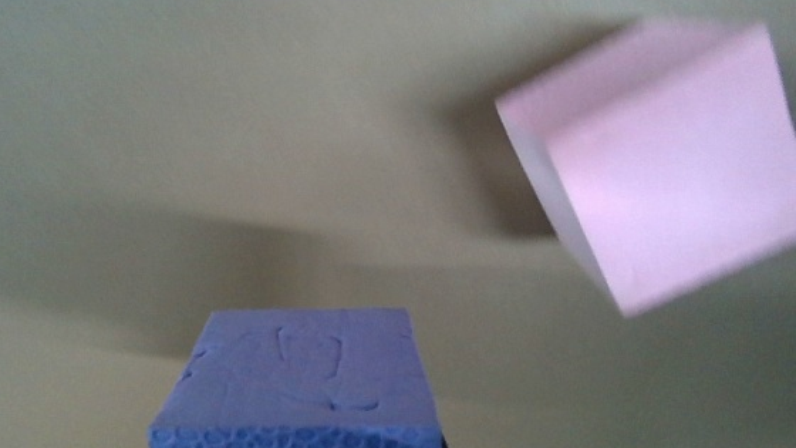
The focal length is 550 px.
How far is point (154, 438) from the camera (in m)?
0.112
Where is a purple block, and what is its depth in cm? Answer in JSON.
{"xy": [655, 141], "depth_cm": 14.2}
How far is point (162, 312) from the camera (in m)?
0.237
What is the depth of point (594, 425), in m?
0.259
